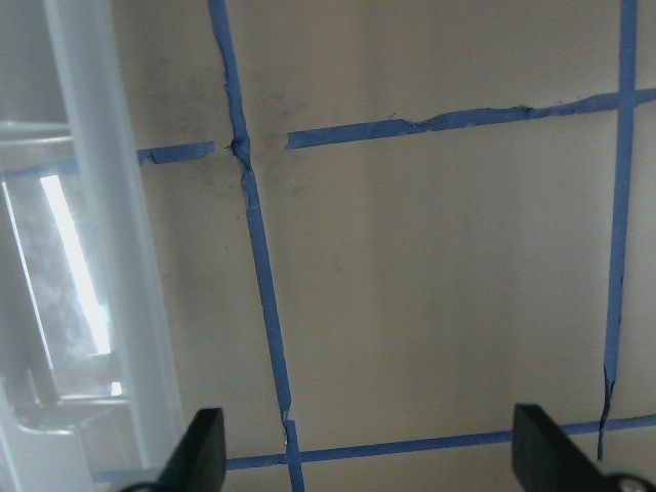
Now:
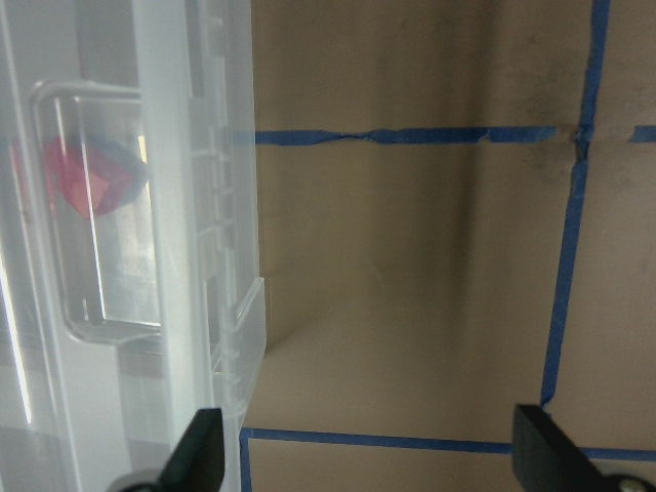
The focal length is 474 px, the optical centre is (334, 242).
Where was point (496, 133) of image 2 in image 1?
[157, 154]
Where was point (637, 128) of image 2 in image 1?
[289, 135]
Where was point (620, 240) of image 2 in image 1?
[306, 244]
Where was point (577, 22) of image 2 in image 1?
[202, 37]
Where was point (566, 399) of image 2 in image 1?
[303, 404]
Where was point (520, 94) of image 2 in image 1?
[169, 114]
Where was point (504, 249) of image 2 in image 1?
[200, 267]
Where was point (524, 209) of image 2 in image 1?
[207, 226]
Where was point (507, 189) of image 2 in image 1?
[185, 208]
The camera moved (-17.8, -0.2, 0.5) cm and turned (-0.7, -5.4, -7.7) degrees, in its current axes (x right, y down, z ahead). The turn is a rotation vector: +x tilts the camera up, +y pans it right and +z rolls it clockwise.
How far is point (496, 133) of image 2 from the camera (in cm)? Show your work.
Match in image 1: (157, 154)
Lens distortion: small
Corrected for the turn = (157, 154) rotated by (0.7, 5.4, 7.7) degrees = (219, 131)
Shift in x = 219 - 496 = -277 px
Pixels from centre = 219 - 334 = -115 px
Depth = (focal length · move right - pixels from centre · move ahead) / shift = (474 · (-17.8) - (-115) · 0.5) / (-277) = (-8437.2 - (-57.5)) / (-277) = -8379.7 / (-277) = 30.3 cm
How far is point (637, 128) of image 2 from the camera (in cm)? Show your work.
Match in image 1: (289, 135)
Lens distortion: small
Corrected for the turn = (289, 135) rotated by (0.7, 5.4, 7.7) degrees = (349, 127)
Shift in x = 349 - 637 = -288 px
Pixels from centre = 349 - 334 = 15 px
Depth = (focal length · move right - pixels from centre · move ahead) / shift = (474 · (-17.8) - 15 · 0.5) / (-288) = (-8437.2 - 7.5) / (-288) = -8444.7 / (-288) = 29.3 cm
